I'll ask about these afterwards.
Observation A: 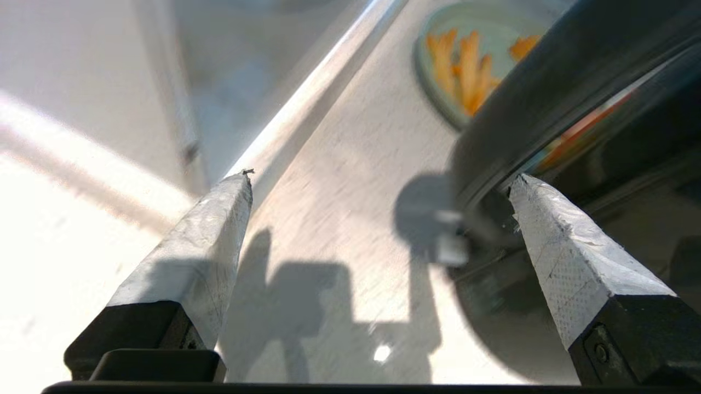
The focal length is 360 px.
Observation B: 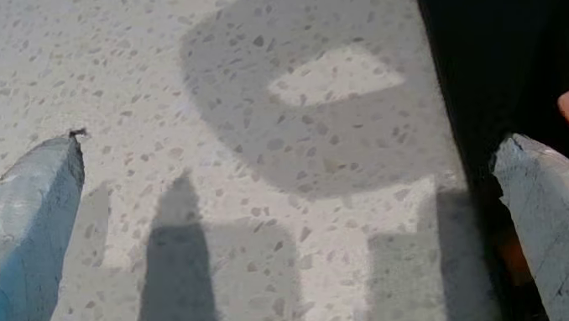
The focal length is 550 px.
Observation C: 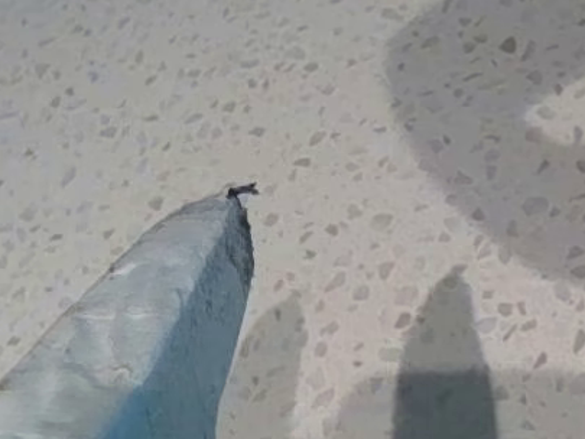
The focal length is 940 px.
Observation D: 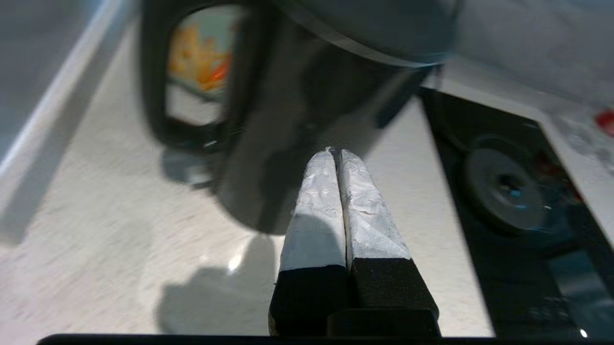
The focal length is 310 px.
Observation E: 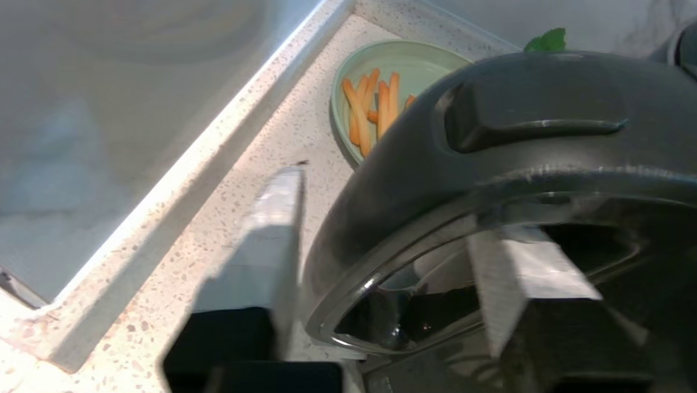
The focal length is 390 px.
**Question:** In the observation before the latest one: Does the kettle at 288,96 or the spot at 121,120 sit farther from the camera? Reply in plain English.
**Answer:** The spot at 121,120 is further.

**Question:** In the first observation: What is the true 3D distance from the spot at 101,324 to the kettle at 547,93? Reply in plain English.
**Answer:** Roughly 13.1cm in a straight line.

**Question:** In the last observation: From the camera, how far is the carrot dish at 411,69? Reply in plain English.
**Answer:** The camera is 39.2cm from the carrot dish at 411,69.

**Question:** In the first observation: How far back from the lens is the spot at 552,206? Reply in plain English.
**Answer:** 10.0cm or so.

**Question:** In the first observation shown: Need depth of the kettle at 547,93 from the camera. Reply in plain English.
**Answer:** I'd estimate 11.1cm.

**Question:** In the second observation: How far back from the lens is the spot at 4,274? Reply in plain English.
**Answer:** 8.1cm from the camera.

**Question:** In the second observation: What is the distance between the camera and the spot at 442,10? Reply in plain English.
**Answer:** Its depth is about 19.1cm.

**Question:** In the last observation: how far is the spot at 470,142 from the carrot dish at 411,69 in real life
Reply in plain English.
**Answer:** approx 33.6cm

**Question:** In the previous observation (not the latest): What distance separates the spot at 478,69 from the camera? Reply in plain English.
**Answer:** Estimated at 62.2cm.

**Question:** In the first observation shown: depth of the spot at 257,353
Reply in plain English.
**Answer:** That's 19.1cm.

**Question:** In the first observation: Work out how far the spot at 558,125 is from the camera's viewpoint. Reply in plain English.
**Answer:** About 11.0cm.

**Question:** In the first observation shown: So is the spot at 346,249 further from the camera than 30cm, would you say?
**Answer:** nope

